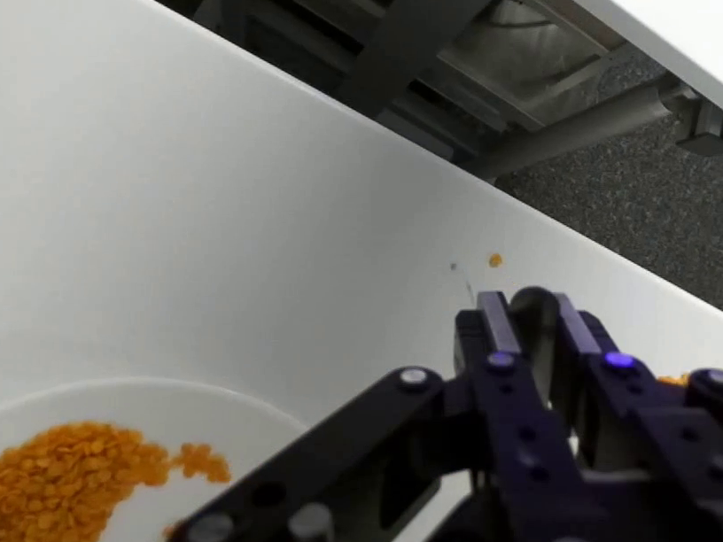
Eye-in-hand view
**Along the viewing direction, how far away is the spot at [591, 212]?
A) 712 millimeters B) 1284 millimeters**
B

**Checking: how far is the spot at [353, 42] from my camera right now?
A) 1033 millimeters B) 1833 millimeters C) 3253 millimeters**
A

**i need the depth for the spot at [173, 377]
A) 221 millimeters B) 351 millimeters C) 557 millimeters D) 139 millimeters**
A

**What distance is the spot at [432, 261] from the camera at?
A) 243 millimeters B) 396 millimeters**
A

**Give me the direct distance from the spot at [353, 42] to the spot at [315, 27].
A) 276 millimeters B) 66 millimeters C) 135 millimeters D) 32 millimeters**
B

